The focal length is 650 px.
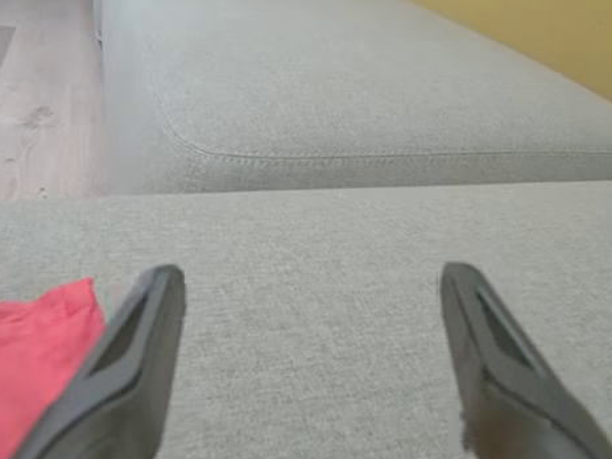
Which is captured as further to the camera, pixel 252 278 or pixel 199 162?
pixel 199 162

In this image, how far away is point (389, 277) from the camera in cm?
28.8

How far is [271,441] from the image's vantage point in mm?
198

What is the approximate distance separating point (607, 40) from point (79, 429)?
899mm

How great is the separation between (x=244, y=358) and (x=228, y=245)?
3.34 inches

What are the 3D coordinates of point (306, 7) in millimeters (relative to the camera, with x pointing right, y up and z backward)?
(2, 307, -895)

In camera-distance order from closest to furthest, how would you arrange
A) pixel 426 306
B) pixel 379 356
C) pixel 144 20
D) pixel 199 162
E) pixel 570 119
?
pixel 379 356 → pixel 426 306 → pixel 199 162 → pixel 570 119 → pixel 144 20

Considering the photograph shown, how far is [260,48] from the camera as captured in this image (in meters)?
0.697

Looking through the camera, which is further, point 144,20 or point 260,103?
point 144,20

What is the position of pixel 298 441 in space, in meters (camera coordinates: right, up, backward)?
(-0.002, -0.066, -0.199)

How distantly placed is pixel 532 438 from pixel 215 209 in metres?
0.280

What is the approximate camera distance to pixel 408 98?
623 millimetres

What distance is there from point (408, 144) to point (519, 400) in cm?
50.8

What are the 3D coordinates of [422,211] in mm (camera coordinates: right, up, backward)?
(65, 10, -360)

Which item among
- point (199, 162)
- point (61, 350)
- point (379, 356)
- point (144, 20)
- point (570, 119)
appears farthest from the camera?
point (144, 20)

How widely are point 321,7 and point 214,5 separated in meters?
0.153

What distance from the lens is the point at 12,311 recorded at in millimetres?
225

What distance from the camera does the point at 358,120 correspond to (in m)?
0.579

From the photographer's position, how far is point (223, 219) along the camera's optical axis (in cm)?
33.3

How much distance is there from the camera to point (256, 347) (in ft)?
0.776

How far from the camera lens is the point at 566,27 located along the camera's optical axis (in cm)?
89.4

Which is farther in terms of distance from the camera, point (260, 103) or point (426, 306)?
point (260, 103)

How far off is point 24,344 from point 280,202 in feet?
0.575
